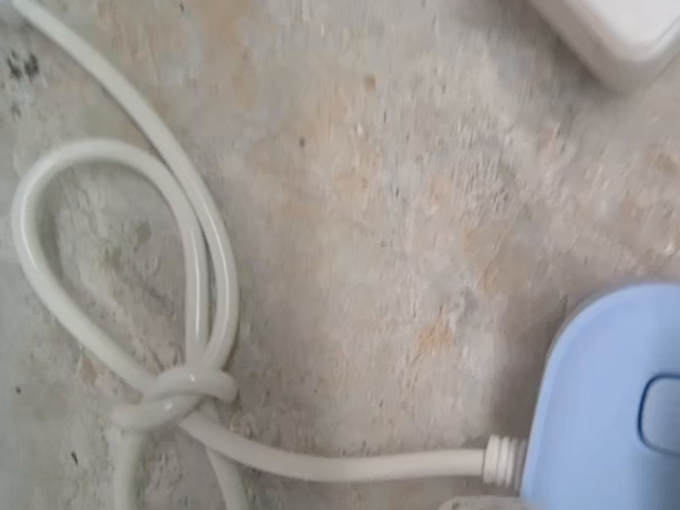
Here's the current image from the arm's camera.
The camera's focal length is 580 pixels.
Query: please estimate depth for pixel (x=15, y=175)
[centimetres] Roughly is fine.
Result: roughly 20 centimetres
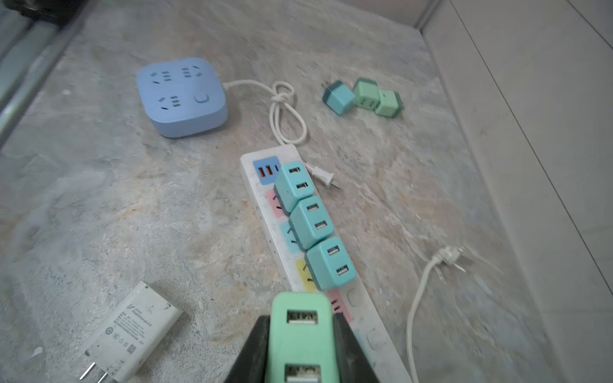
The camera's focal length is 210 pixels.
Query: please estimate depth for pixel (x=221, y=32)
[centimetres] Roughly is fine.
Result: roughly 41 centimetres
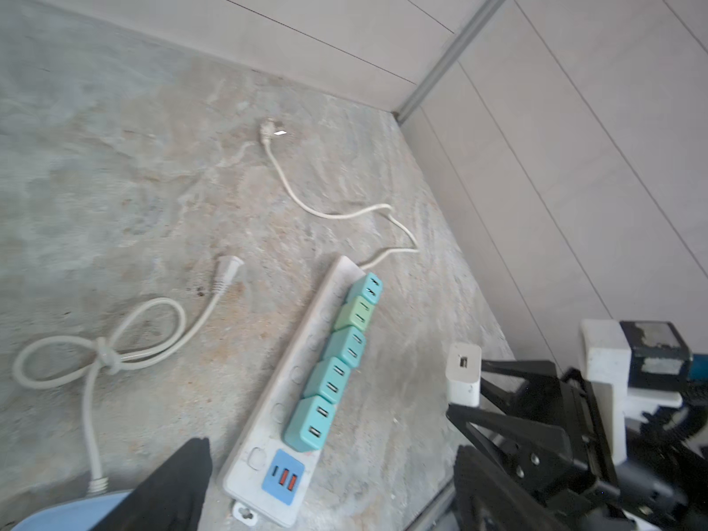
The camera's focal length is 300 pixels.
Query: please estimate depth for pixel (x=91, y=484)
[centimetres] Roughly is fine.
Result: roughly 21 centimetres
